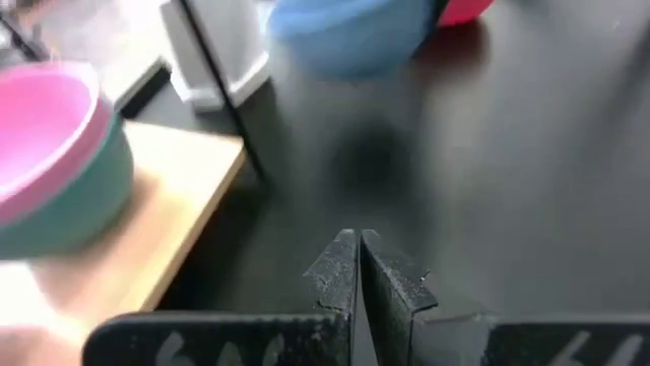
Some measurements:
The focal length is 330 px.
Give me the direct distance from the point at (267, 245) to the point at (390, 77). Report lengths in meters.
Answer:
0.268 meters
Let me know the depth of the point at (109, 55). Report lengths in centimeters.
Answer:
245.1 centimeters
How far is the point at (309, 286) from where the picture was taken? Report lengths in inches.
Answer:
2.6 inches
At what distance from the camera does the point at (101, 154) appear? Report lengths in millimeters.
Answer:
222 millimeters
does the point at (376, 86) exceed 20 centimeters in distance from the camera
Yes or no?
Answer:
yes
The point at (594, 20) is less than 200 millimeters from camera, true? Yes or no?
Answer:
no
